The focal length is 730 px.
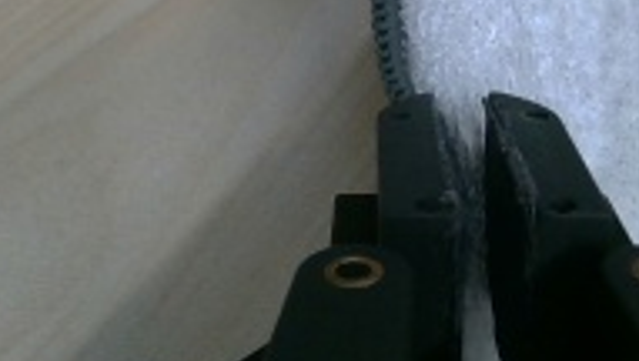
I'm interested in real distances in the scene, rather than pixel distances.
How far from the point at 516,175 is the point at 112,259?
8.2 cm

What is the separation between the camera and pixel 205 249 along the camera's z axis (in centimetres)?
14.0

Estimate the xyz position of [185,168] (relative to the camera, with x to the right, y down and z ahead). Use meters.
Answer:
(-0.025, -0.003, 0.144)

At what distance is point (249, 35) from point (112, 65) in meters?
0.028

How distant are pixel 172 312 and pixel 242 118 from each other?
0.040 metres

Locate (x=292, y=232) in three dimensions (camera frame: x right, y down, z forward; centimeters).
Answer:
(-0.5, 1.0, 14.2)

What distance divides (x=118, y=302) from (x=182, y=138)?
0.033 m

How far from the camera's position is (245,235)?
141mm

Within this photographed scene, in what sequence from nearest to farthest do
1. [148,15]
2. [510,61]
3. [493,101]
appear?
1. [493,101]
2. [510,61]
3. [148,15]

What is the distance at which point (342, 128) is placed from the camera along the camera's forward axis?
15.0 centimetres

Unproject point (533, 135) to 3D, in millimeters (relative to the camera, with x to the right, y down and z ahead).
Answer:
(28, -6, 91)

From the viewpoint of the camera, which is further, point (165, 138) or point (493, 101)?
point (165, 138)

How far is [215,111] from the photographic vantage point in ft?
0.489

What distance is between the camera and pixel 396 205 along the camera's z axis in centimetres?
8.0

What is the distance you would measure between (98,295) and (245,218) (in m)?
0.029

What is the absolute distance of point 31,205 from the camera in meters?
0.139

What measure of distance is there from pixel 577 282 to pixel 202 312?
77 millimetres

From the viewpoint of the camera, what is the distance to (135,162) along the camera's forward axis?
144 millimetres

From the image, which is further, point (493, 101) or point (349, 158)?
point (349, 158)

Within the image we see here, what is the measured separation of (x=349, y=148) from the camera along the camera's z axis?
14.9 centimetres

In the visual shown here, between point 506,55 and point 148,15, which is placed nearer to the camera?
point 506,55

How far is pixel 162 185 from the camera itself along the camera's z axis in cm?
14.3

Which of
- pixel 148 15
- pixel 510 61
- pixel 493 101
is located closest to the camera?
pixel 493 101
